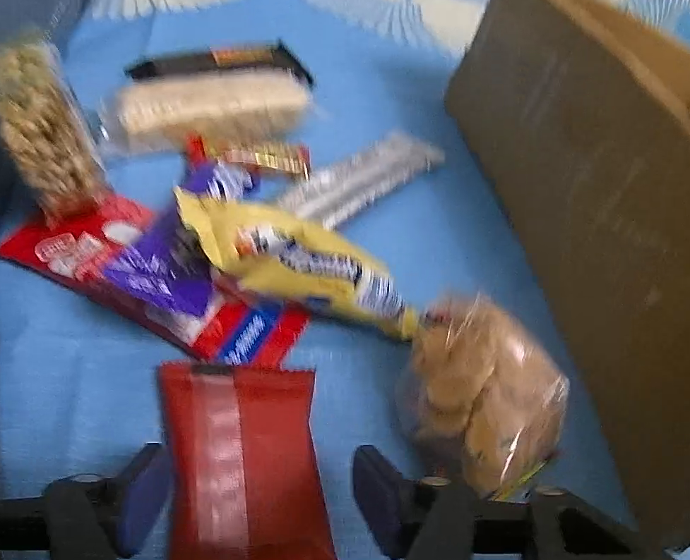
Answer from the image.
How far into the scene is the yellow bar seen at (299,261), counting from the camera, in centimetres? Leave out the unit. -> 18.8
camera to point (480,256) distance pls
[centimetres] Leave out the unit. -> 28.9
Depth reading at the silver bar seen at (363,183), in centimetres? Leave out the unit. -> 28.7
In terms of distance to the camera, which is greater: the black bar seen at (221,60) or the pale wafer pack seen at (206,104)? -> black bar
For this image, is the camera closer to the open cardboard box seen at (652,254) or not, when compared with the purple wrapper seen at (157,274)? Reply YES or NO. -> NO
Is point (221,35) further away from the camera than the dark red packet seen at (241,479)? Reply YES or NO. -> YES
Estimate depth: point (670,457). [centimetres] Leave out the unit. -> 19.4
